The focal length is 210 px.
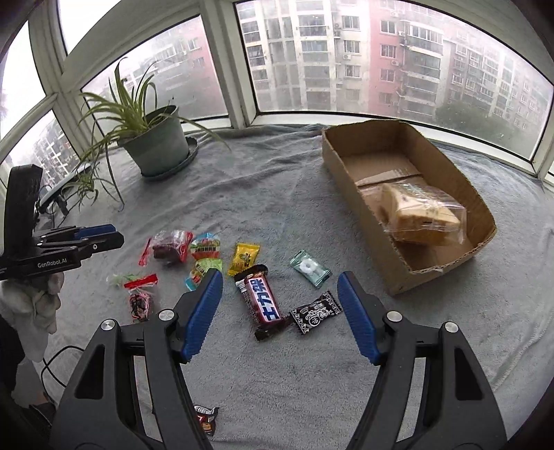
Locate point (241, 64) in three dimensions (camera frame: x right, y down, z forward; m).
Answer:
(-0.075, -0.318, 0.355)

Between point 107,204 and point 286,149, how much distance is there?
1.432 ft

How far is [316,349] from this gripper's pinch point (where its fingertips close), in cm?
11.2

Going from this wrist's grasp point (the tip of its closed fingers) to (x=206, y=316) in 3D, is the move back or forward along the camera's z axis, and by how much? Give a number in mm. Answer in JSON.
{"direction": "back", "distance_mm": 45}

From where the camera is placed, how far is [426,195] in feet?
0.651

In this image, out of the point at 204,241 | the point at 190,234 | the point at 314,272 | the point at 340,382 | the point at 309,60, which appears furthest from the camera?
the point at 309,60

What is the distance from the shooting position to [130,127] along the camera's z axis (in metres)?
0.321

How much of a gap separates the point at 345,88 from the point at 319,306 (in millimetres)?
412

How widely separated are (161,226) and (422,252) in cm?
38.5

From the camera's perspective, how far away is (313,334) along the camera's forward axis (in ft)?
0.628

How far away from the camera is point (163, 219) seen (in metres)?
0.325

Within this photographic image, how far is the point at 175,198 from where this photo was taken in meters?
0.352

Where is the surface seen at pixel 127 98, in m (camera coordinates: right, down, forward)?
(-0.294, -0.236, 0.290)

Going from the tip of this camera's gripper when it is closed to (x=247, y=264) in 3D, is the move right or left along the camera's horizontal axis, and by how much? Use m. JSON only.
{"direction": "left", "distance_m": 0.037}

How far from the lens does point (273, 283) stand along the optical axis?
234 millimetres

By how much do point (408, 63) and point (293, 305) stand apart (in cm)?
47.0

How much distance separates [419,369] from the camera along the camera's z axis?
14.1cm

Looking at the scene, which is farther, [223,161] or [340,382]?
[223,161]

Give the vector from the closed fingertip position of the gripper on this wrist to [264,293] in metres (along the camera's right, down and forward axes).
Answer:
(-0.016, 0.040, 0.079)

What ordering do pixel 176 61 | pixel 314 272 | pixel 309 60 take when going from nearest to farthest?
pixel 314 272, pixel 309 60, pixel 176 61

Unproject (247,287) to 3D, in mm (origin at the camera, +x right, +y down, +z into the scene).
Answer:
(-33, 73, 215)

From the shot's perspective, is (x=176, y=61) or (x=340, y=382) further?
(x=176, y=61)

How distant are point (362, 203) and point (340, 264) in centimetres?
7.4

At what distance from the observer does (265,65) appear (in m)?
0.368

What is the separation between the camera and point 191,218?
31.5 centimetres

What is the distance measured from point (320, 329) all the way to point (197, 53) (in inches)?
22.22

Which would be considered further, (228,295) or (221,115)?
(221,115)
